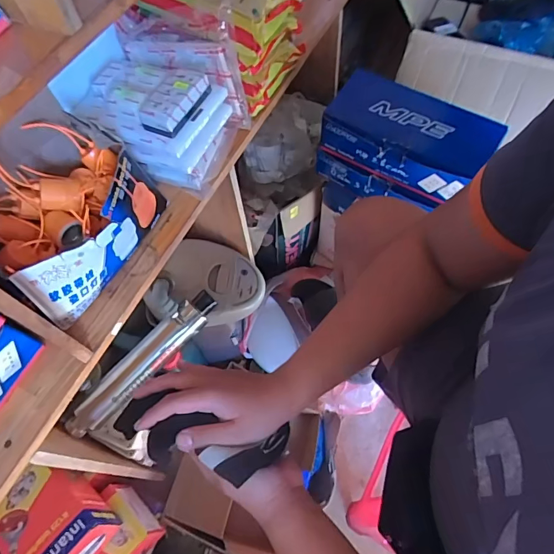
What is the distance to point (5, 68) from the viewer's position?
36.3 centimetres

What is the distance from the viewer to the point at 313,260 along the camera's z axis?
1.095 meters

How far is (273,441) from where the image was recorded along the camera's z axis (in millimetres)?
463

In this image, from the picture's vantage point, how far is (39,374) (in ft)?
1.681

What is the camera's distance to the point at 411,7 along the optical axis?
3.406 feet

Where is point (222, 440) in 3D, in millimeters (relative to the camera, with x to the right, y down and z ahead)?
(-56, 168, 424)

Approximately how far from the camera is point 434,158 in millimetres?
691

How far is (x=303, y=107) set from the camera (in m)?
1.030

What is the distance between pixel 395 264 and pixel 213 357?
0.679m

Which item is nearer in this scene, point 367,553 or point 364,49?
point 367,553

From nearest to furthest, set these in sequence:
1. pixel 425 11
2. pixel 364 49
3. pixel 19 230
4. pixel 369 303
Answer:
pixel 369 303 → pixel 19 230 → pixel 425 11 → pixel 364 49

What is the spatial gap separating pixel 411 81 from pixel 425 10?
0.354 m

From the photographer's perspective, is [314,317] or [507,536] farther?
[314,317]

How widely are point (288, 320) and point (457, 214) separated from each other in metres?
0.611

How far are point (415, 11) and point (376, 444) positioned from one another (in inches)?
43.65

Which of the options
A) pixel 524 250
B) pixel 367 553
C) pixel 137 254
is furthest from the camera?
pixel 367 553

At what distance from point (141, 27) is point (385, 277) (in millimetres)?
515

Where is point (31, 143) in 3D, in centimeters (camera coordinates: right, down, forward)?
(-33.1, -18.1, 55.8)

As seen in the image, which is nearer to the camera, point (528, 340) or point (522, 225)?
point (528, 340)

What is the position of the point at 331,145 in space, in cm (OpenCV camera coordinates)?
(10.3, -24.9, 78.6)

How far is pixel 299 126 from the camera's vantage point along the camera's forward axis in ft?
3.346

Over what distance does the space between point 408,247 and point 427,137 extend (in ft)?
1.151

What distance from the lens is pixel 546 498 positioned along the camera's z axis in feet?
0.788
